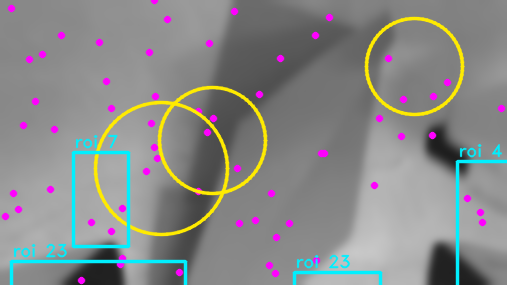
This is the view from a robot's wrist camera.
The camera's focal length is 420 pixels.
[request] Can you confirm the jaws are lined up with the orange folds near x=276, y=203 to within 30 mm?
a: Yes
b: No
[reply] b
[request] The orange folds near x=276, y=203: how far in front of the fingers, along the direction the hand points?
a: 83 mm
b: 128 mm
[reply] a
